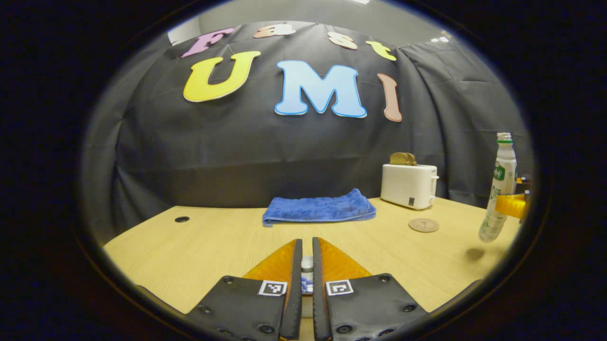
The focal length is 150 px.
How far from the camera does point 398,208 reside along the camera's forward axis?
0.484 meters

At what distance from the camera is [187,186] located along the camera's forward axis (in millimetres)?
480

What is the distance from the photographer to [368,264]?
0.215m

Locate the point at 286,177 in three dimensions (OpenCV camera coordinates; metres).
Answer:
(-0.065, 0.010, 0.543)

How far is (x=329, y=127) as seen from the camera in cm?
54.2

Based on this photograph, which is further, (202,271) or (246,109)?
(246,109)

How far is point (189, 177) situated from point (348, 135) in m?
0.660

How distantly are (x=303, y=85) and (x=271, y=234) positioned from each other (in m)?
0.599

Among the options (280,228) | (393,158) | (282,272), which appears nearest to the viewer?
(282,272)

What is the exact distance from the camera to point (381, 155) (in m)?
0.598

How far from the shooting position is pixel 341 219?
1.405 ft

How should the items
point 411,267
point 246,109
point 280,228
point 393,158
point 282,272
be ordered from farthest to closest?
point 393,158
point 246,109
point 280,228
point 411,267
point 282,272

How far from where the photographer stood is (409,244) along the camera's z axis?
0.245 m

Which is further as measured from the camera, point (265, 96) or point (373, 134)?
point (373, 134)

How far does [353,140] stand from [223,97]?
1.811 ft

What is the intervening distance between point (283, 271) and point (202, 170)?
549mm

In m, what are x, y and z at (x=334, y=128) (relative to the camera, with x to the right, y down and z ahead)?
(0.112, -0.201, 0.545)

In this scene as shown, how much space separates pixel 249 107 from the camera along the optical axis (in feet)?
1.575

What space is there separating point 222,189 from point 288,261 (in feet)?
1.692

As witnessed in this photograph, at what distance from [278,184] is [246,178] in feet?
0.397

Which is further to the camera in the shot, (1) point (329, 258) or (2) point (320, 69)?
(2) point (320, 69)

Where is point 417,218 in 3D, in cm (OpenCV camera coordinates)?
(35.3, 15.6, 36.1)

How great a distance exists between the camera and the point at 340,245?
29.9cm
